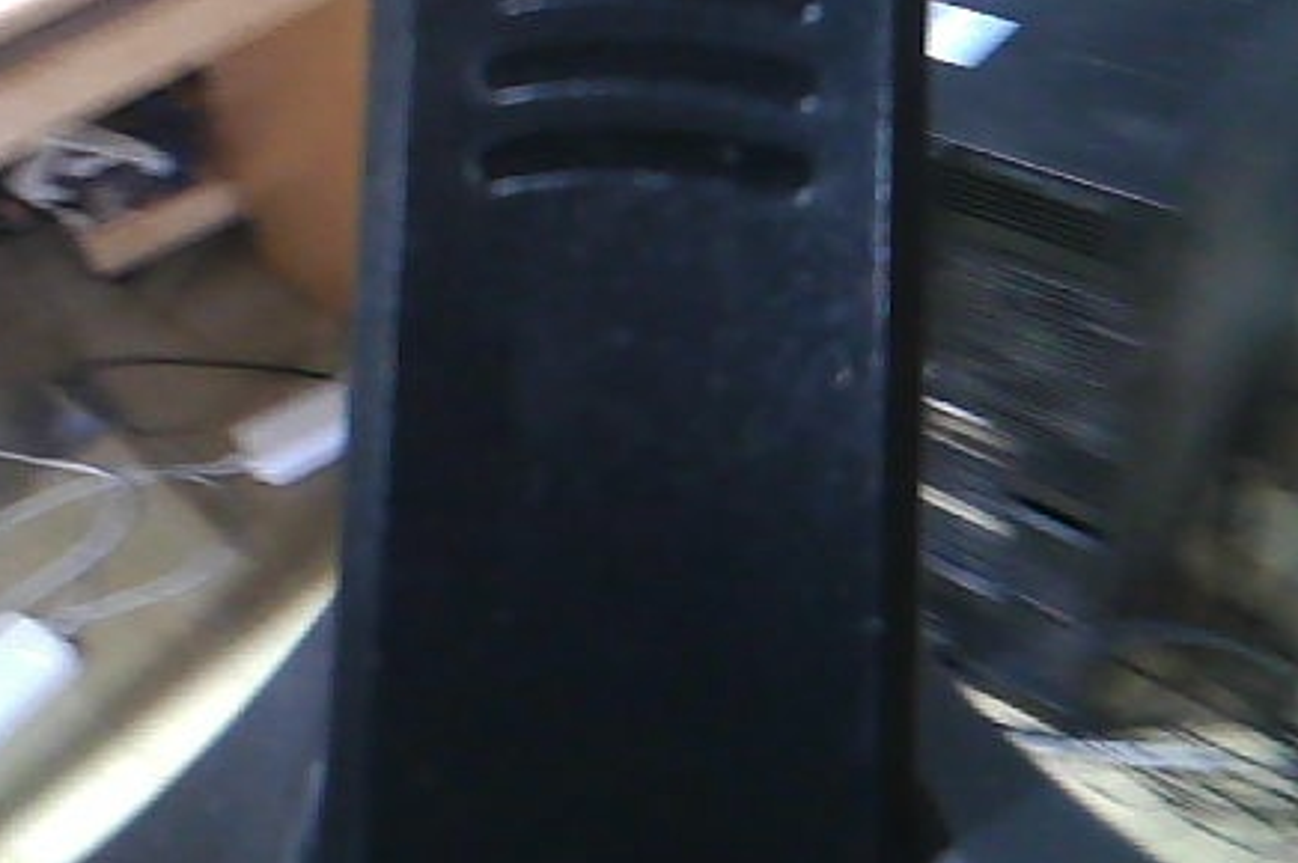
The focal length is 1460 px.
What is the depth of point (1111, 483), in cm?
106.8
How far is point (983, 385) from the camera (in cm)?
109.1
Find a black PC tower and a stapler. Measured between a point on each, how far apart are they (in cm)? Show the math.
Black PC tower: pixel (1141, 248), depth ≈ 92.7 cm
Stapler: pixel (635, 489), depth ≈ 8.3 cm
Offset across the image ≈ 34.6 cm
Depth offset = 92.7 − 8.3 = 84.4 cm
Total distance = √(offset across the image² + depth offset²) = √(34.6² + 84.4²) = 91.2 cm
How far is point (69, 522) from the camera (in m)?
1.62
